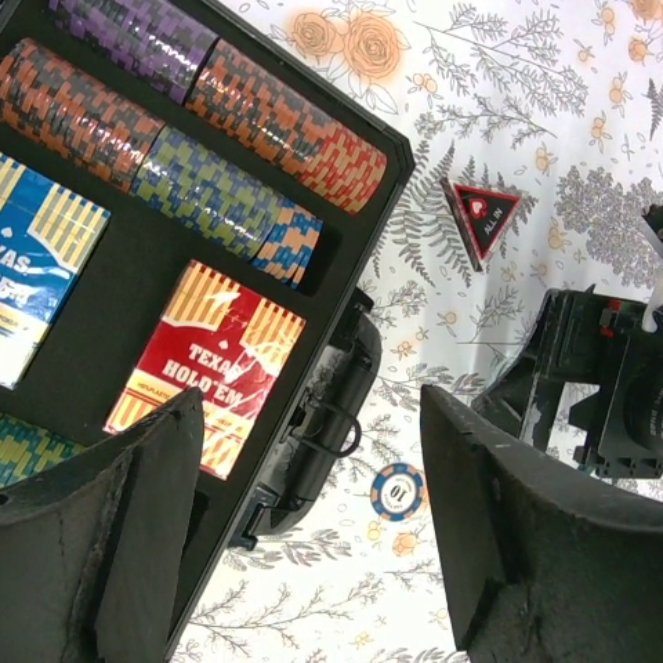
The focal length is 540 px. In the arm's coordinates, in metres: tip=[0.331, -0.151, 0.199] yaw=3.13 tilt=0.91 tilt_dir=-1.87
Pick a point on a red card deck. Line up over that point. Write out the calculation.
Red card deck: pixel (221, 339)
Going straight down, the gripper lands at: (224, 371)
Gap right in the picture ≈ -0.002 m
Gap up in the picture ≈ 0.016 m
Picture right, in the arm's axes = (cos(yaw), sin(yaw)) = (cos(3.13), sin(3.13)) = (-1.000, 0.012)
Picture up, in the arm's axes = (-sin(yaw), cos(yaw)) = (-0.012, -1.000)
Move = gap right × picture right + gap up × picture up = -0.002 × (-1.000, 0.012) + 0.016 × (-0.012, -1.000) = (0.002, -0.016) m
Target = tip + move = (0.331, -0.151) + (0.002, -0.016) = (0.333, -0.167) m
Distance to move = √(0.002² + (-0.016)²) = 0.016 m
Already lined up (within 0.02 m)? 0.016 < 0.02, so yes
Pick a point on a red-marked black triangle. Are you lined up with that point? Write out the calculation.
Red-marked black triangle: pixel (482, 213)
Going straight down, the gripper lands at: (224, 371)
Gap right in the picture ≈ 0.190 m
Gap up in the picture ≈ 0.102 m
Picture right, in the arm's axes = (cos(yaw), sin(yaw)) = (cos(3.13), sin(3.13)) = (-1.000, 0.012)
Picture up, in the arm's axes = (-sin(yaw), cos(yaw)) = (-0.012, -1.000)
Move = gap right × picture right + gap up × picture up = 0.190 × (-1.000, 0.012) + 0.102 × (-0.012, -1.000) = (-0.191, -0.100) m
Target = tip + move = (0.331, -0.151) + (-0.191, -0.100) = (0.140, -0.251) m
Distance to move = √((-0.191)² + (-0.100)²) = 0.216 m
Lined up (within 0.02 m)? 0.216 ≥ 0.02, so no
